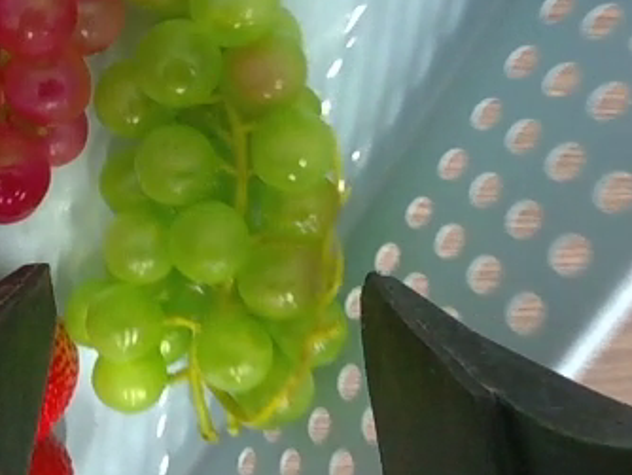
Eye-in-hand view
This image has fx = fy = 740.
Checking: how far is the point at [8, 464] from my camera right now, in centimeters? 11.2 cm.
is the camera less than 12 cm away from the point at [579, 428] Yep.
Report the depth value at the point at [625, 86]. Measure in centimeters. 15.8 cm.
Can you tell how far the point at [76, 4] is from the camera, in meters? 0.136 m.
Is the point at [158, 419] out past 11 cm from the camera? Yep.
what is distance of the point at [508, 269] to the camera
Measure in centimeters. 16.6 cm.
